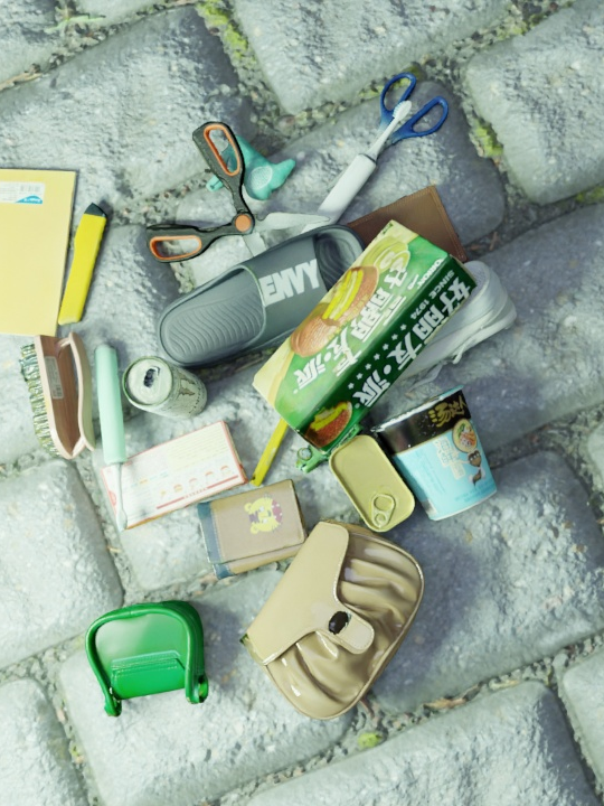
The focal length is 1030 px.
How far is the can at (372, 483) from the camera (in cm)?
111.5
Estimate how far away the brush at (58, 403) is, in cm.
119.4
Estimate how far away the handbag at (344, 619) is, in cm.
109.8
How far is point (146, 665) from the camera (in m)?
1.11
